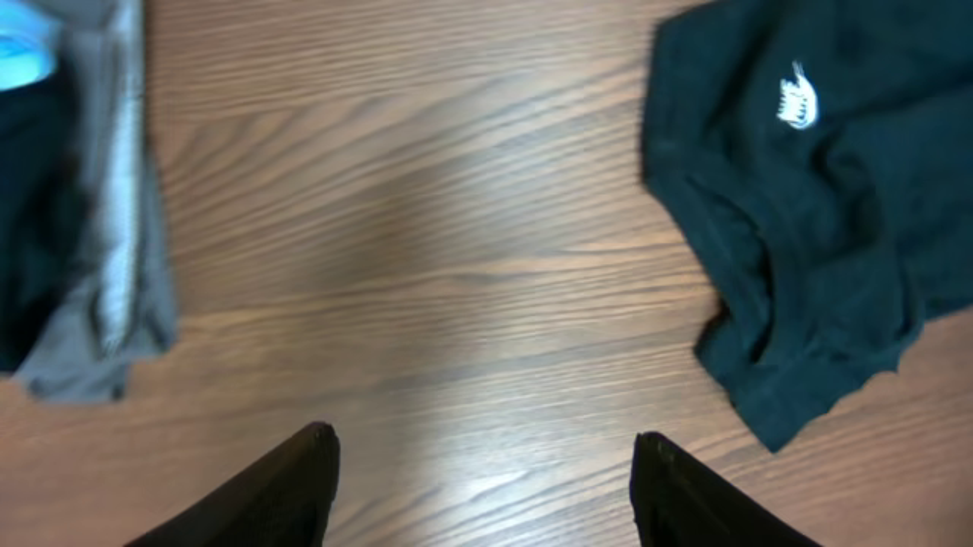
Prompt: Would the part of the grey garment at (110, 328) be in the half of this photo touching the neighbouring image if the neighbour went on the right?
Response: no

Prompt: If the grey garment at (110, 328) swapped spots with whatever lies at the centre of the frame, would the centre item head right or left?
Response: left

